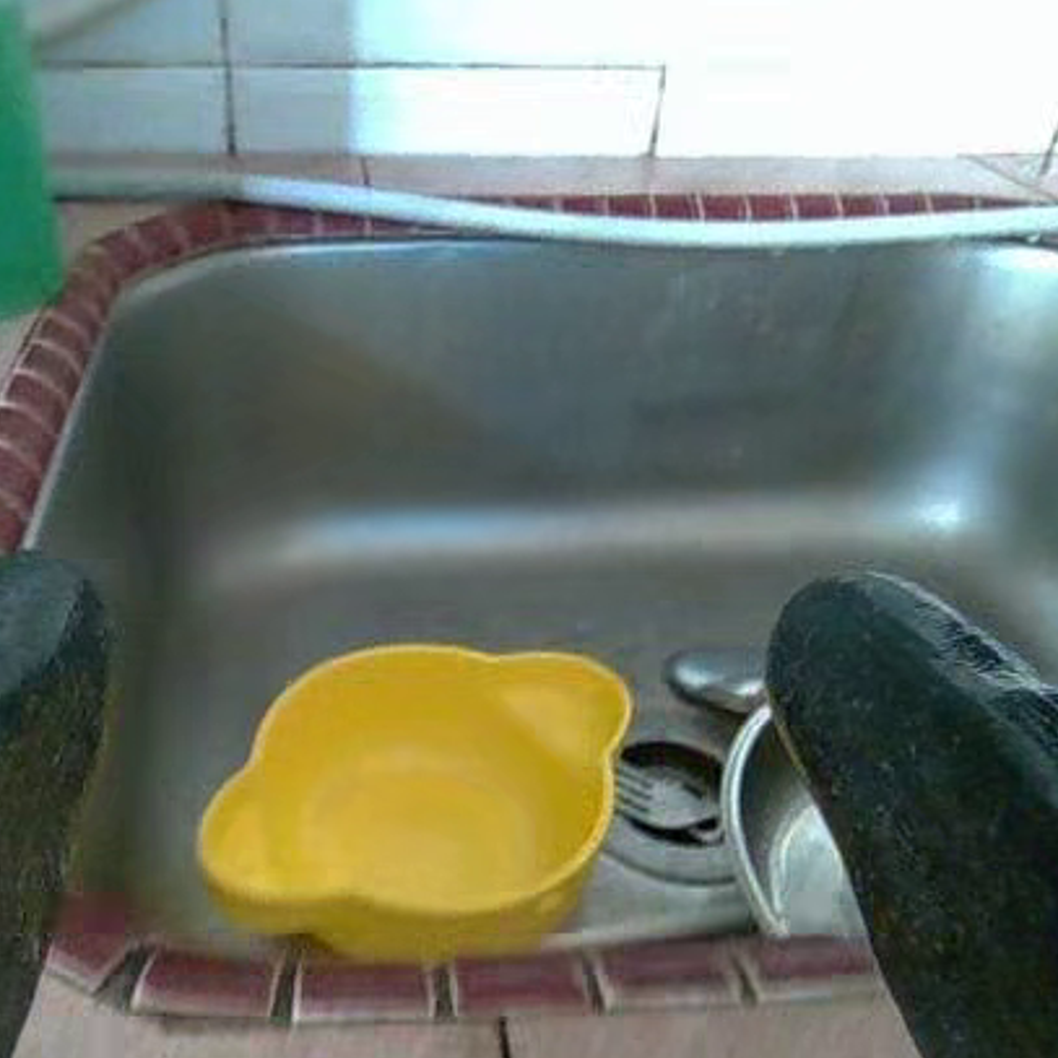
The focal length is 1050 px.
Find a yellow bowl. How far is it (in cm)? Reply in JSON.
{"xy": [417, 809], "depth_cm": 33.4}
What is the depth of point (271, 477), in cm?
43.0
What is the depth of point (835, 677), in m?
0.092
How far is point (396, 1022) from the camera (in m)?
0.131
